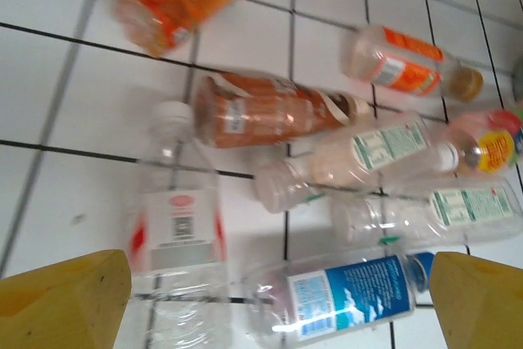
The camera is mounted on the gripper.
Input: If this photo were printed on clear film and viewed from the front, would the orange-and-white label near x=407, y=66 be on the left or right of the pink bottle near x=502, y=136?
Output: left
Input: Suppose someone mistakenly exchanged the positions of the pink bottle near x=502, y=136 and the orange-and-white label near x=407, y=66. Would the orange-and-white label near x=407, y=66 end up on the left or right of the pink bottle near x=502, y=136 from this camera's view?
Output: right
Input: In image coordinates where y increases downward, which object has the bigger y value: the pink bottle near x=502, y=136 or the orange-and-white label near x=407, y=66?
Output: the pink bottle
